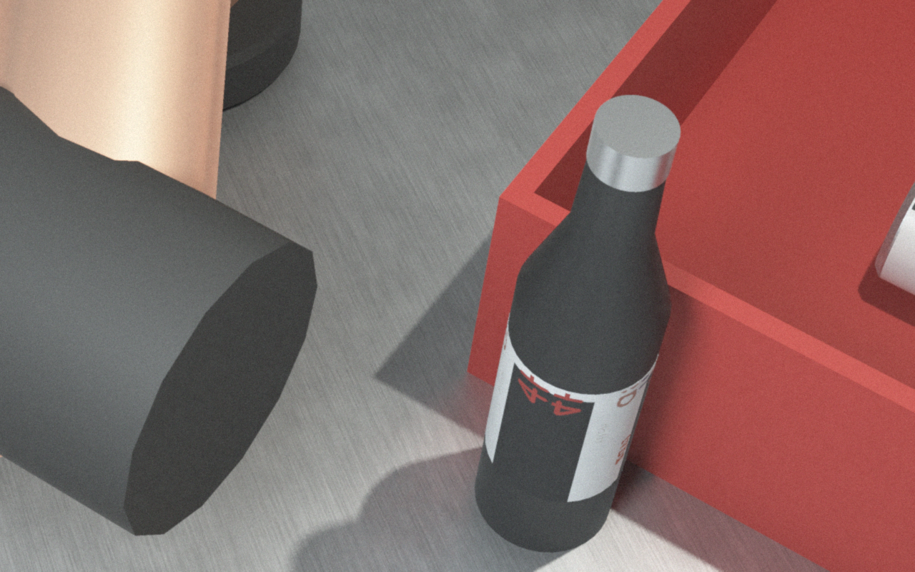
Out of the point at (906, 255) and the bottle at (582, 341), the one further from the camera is the point at (906, 255).
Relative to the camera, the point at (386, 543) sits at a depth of 81.0 cm.
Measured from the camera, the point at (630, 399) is 74.0 cm away.
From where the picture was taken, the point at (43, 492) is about 80.7 cm away.
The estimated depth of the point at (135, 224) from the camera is 58.1 cm.
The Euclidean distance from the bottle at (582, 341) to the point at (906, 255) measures 24.6 cm.
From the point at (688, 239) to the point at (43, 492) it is 33.3 cm.
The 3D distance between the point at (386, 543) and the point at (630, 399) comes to 13.6 cm.
